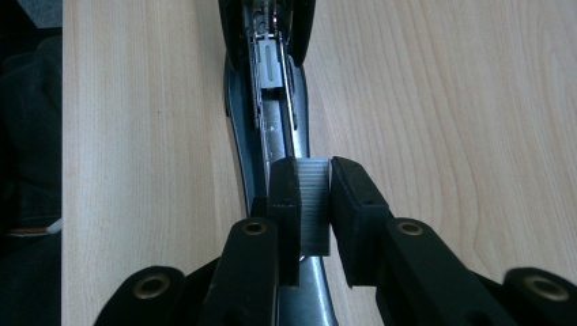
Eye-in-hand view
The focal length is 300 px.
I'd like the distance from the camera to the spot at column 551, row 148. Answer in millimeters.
roughly 216 mm
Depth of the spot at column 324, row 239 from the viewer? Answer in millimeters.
roughly 103 mm
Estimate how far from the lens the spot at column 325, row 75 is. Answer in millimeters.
roughly 209 mm
